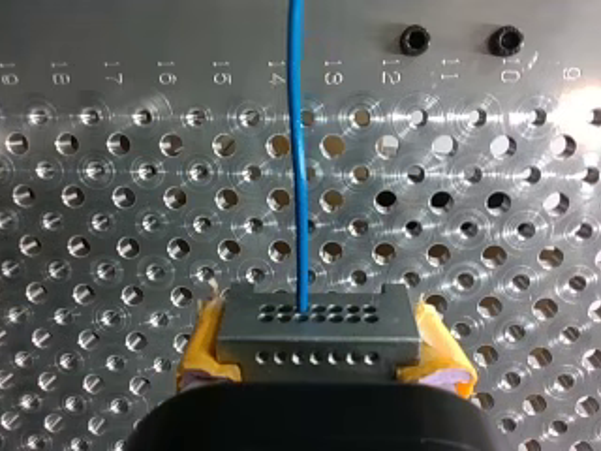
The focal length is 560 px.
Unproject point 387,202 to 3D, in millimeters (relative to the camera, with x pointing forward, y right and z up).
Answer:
(210, 33, 9)

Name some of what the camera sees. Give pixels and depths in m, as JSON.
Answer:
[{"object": "connector", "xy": [314, 326], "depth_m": 0.112}]

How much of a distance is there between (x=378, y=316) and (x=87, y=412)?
0.18 meters

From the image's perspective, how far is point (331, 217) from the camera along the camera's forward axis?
21.2 cm

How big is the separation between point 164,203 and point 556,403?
0.17 m

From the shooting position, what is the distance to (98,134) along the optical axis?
0.705ft

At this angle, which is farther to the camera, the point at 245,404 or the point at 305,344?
the point at 305,344

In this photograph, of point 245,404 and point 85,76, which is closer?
point 245,404

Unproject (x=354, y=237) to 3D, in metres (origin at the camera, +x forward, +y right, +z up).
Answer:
(0.213, 0.020, -0.005)

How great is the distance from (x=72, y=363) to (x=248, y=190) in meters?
0.11

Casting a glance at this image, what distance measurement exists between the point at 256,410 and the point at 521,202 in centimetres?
15.7

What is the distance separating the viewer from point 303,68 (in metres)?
0.20

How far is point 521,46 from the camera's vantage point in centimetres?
18.8

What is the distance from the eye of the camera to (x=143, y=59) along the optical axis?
206 millimetres

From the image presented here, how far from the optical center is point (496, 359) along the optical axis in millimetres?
218

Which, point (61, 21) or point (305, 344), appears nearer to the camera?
point (305, 344)

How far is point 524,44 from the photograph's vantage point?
0.628 feet

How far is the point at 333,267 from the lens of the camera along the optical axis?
0.711 feet
